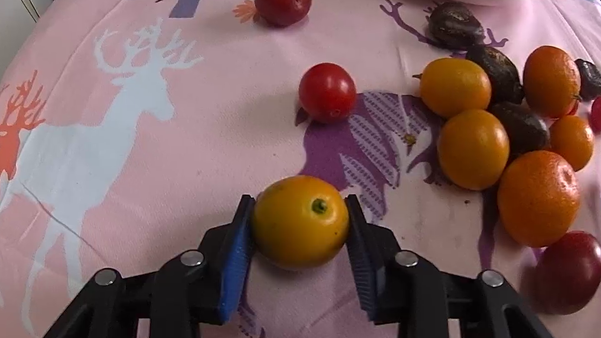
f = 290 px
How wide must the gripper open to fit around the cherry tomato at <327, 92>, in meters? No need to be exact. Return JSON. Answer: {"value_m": 0.03}
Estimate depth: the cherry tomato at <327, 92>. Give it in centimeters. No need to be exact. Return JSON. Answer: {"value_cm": 14}
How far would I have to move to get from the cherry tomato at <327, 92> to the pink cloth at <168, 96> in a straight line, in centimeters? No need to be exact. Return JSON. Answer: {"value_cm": 10}
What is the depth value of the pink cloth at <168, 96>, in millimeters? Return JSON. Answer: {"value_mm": 164}
